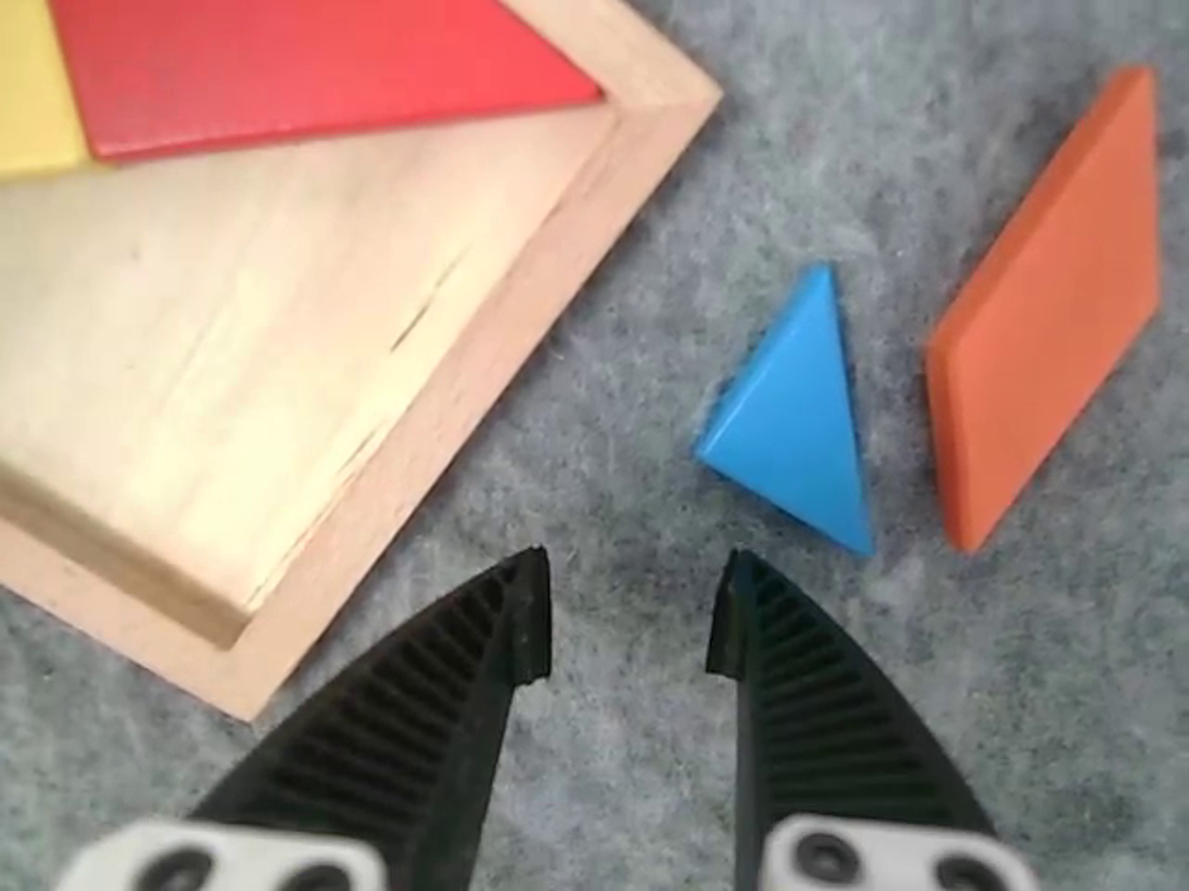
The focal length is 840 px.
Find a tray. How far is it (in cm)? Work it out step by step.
Position in the image: (281, 335)
Edge pixels: (139, 164), (480, 418)
Span in pixels = √((480 − 139)² + (418 − 164)²) = 425 px
Real span ≈ 5.9 cm
Distance = focal length × real span ÷ span in pixels = 840 × 5.9 ÷ 425 = 11.7 cm
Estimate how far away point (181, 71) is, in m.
0.110
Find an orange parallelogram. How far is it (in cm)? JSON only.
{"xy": [1041, 307], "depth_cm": 12.5}
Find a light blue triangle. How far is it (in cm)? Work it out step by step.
Position in the image: (799, 418)
Edge pixels: (703, 429), (851, 408)
Span in pixels = √((851 − 703)² + (429 − 408)²) = 149 px
Real span ≈ 2.3 cm
Distance = focal length × real span ÷ span in pixels = 840 × 2.3 ÷ 149 = 13.0 cm
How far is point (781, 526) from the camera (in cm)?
14.1
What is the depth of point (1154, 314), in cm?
13.7
